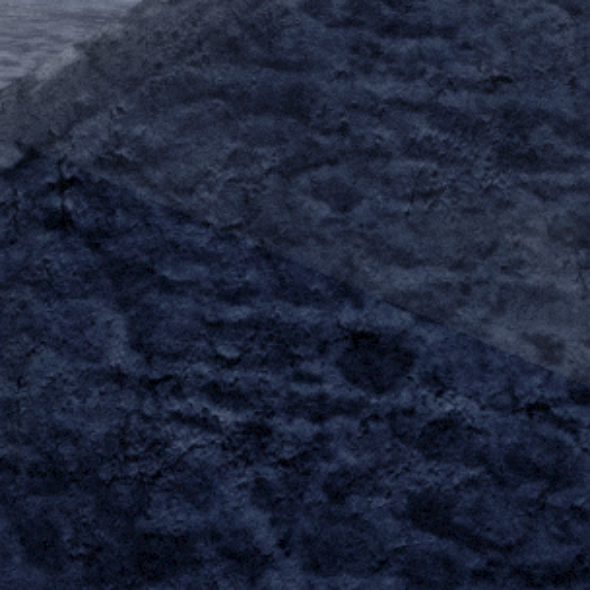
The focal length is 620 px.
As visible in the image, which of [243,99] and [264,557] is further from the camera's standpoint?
[243,99]

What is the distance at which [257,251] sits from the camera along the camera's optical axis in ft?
6.71

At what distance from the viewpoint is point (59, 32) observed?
7.47 metres

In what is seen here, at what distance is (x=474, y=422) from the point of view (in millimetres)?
2071

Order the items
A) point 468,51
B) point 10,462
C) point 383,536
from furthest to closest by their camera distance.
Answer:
point 468,51
point 383,536
point 10,462

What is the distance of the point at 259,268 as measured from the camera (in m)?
2.04

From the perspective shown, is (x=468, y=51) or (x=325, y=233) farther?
(x=468, y=51)

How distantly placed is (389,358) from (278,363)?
0.36 meters

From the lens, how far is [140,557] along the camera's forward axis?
1897 mm

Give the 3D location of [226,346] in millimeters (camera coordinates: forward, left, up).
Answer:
(1994, 223, -156)

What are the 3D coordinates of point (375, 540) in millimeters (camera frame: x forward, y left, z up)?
(1995, -243, -744)

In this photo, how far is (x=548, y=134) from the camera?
7.32 ft

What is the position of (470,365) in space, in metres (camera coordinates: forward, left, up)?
(2.09, -0.57, -0.22)

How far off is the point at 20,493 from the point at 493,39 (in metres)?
2.21

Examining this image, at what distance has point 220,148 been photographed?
207cm

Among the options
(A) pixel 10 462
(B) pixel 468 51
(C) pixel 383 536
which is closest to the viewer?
(A) pixel 10 462

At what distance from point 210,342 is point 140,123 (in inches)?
30.6

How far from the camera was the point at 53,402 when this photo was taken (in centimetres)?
191

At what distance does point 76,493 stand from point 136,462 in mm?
194

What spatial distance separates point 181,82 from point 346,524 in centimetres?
154

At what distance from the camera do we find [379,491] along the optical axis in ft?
6.61

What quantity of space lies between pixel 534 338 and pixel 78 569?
160 cm
